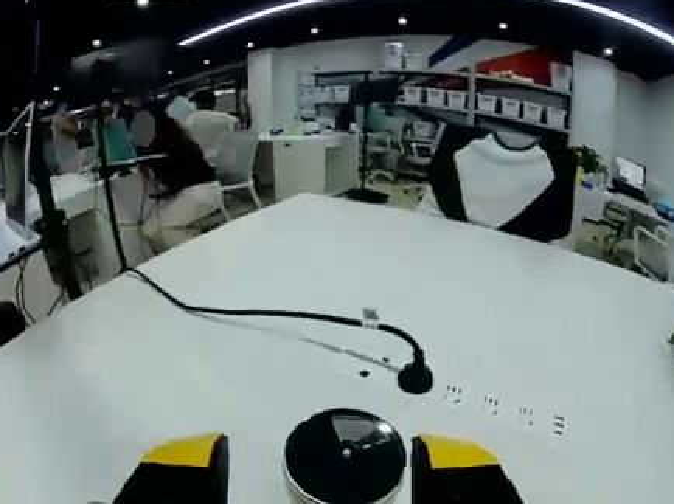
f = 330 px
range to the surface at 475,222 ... 86.7 centimeters
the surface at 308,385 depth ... 30.8 centimeters
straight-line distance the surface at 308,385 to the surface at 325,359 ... 4.4 centimeters
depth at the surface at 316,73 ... 495.2 centimeters
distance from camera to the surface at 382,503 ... 9.9 centimeters
